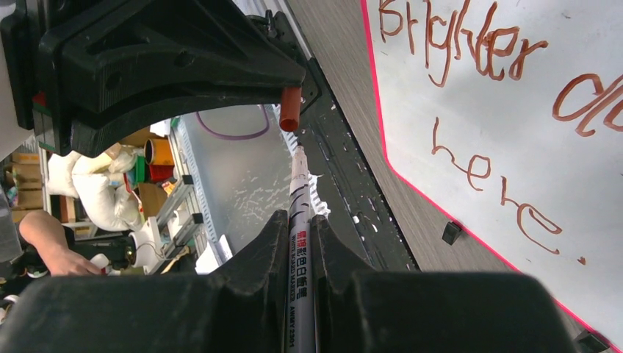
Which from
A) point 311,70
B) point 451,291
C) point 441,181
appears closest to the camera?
point 451,291

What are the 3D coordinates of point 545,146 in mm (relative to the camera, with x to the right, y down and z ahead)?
(144, -20, 190)

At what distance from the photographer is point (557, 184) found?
0.655ft

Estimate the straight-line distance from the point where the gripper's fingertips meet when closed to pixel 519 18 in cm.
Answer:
14.6

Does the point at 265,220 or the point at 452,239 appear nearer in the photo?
the point at 452,239

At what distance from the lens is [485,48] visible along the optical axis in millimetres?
182

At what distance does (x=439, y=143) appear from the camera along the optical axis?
0.282 meters

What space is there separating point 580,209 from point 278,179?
468mm

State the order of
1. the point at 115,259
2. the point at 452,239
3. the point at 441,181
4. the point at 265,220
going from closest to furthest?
the point at 441,181
the point at 452,239
the point at 265,220
the point at 115,259

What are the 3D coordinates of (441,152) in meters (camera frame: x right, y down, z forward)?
(0.122, -0.025, 0.288)

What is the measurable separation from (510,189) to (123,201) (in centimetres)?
332.0

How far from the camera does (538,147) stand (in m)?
0.194

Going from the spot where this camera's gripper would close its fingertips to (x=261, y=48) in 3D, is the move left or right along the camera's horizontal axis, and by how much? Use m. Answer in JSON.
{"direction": "left", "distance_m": 0.023}

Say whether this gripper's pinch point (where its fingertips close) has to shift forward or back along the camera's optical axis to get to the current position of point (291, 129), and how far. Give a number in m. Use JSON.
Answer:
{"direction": "forward", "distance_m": 0.026}

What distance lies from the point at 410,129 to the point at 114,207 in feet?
10.714

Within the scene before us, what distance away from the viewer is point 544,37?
0.496 feet

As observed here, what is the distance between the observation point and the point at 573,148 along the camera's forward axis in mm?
175

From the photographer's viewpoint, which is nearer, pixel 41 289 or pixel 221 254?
pixel 41 289

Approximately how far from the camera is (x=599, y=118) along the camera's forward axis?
6.05 inches

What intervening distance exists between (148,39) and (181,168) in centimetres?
87.3

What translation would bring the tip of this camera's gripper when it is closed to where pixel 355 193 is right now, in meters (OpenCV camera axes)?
(0.075, 0.001, 0.329)

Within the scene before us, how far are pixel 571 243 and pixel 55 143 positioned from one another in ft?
1.011

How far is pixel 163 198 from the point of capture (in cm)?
292.5

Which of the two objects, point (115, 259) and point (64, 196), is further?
point (64, 196)

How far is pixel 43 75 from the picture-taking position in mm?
104

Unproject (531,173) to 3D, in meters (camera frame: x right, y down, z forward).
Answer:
(0.151, -0.004, 0.212)

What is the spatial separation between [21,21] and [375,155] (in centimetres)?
40.0
